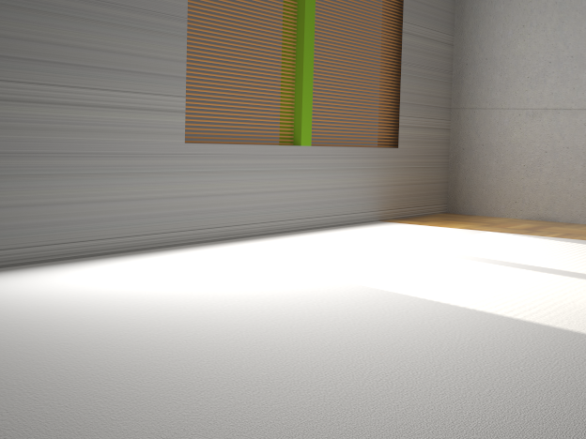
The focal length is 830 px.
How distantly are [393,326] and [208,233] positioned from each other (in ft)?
8.69

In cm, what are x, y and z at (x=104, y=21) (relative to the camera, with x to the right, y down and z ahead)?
(-107, -114, 481)

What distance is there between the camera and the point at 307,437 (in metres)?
2.01

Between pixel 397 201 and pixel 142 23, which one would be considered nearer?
pixel 142 23

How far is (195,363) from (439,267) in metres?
2.40

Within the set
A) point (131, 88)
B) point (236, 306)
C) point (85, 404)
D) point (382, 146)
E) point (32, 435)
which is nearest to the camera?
point (32, 435)

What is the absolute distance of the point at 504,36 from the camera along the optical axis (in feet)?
26.5

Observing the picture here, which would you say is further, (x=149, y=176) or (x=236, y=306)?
(x=149, y=176)

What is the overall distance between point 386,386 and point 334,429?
0.39 m

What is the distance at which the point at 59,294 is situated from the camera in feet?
12.3

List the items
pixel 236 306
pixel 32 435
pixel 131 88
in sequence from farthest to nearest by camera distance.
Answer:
1. pixel 131 88
2. pixel 236 306
3. pixel 32 435

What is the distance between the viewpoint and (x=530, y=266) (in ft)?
16.0

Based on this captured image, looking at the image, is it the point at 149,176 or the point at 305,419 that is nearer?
the point at 305,419

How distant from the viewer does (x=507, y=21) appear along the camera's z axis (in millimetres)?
8040

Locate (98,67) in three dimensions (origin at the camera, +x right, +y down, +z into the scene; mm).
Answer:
(-1104, -871, 4798)

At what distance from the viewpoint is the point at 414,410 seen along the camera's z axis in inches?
87.3

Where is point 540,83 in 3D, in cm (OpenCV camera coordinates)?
(241, -132, 788)

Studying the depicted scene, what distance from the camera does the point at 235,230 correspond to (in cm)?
588

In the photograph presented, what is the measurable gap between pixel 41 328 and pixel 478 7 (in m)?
6.36

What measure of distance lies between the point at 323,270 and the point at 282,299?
0.88 m

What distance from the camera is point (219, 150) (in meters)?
5.67

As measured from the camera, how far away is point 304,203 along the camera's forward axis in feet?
21.4

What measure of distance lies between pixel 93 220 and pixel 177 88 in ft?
3.38
